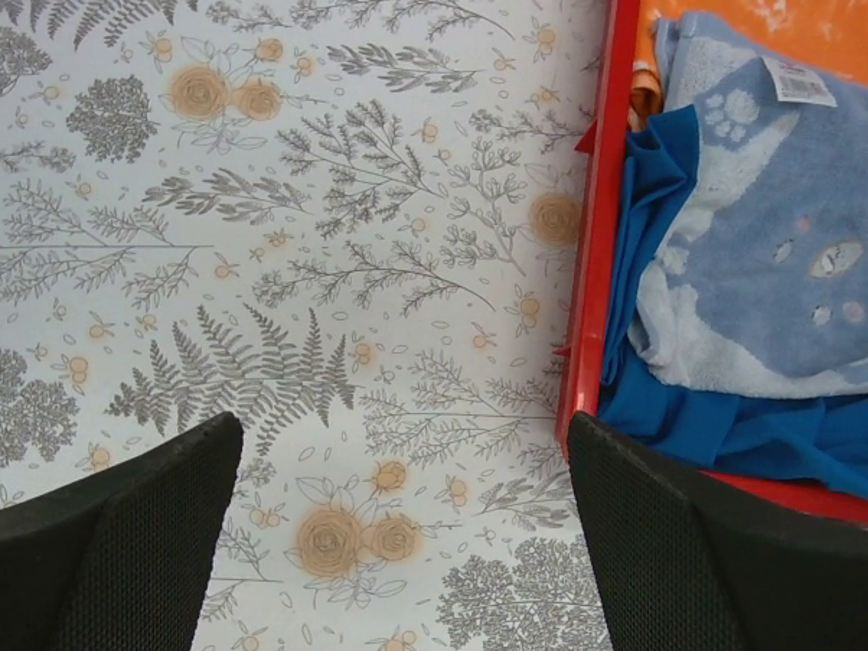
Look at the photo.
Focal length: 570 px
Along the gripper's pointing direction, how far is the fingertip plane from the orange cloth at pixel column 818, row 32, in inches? 13.2 in
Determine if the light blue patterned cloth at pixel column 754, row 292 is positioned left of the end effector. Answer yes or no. no
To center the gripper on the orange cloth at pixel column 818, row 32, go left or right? right
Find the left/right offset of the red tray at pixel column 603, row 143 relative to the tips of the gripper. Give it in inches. right: 4.4 in
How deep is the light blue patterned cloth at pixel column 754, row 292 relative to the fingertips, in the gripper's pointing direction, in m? 0.174 m
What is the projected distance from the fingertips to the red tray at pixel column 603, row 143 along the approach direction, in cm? 21.9 cm
